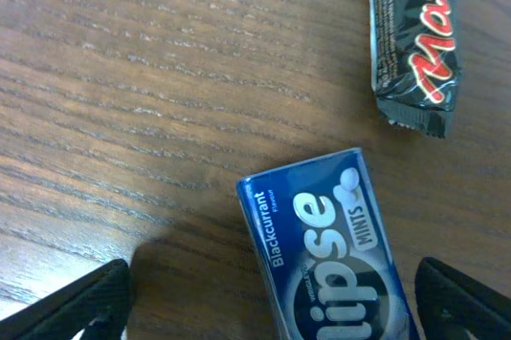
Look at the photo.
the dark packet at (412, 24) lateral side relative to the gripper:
right
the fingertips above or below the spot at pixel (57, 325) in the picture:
above
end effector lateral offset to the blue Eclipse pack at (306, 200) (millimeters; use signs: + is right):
11
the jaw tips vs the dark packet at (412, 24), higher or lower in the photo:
lower
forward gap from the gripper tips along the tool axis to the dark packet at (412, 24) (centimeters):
4.4
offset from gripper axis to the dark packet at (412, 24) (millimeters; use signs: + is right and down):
(48, -73)
